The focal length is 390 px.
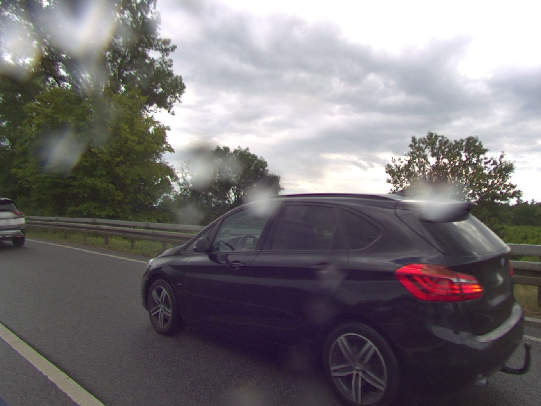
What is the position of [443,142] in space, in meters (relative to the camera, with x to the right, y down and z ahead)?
(12.60, -4.27, 27.49)

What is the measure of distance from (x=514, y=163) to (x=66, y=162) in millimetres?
28507

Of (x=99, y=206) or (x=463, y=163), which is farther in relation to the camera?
(x=463, y=163)

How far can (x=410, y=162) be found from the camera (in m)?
26.8

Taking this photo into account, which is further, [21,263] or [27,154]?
[27,154]

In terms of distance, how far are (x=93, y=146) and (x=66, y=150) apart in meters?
1.54

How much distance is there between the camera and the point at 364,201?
9.30 feet

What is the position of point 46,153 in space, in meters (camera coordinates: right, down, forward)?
(-13.61, -2.96, 24.61)

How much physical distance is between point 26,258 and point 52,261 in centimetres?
124

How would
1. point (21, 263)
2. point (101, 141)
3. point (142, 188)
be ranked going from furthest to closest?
point (142, 188) > point (101, 141) > point (21, 263)

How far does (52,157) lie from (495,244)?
84.4 ft

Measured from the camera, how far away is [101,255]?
39.2 ft

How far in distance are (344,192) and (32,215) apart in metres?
12.9

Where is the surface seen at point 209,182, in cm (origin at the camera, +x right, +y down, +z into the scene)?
(-634, -208, 4154)

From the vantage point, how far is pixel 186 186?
48.7m

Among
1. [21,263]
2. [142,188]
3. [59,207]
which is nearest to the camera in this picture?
[21,263]

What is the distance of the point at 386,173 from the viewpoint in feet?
96.9

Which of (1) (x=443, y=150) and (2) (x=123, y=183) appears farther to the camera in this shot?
(1) (x=443, y=150)

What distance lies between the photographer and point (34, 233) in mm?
12820

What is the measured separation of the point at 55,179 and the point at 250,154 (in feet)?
71.0

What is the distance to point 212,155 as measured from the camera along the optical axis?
136 feet

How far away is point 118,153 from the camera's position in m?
24.4

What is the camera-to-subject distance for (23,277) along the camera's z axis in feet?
28.1
